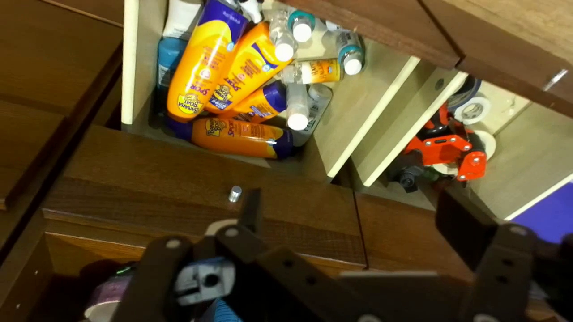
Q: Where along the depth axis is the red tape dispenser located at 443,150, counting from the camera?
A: It's roughly 60 cm from the lens.
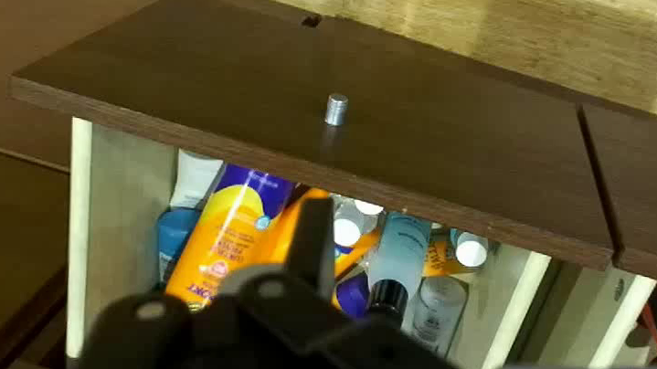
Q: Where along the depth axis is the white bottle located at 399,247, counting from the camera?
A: It's roughly 49 cm from the lens.
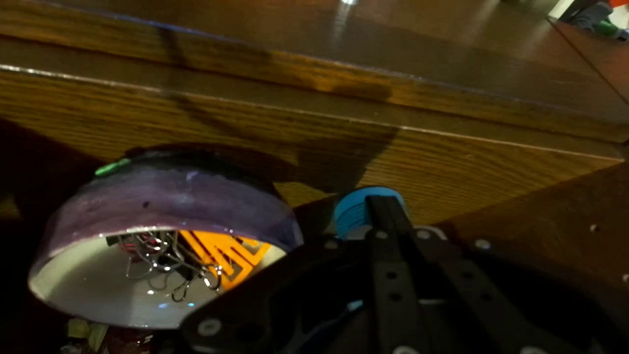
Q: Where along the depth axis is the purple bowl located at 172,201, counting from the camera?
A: It's roughly 12 cm from the lens.
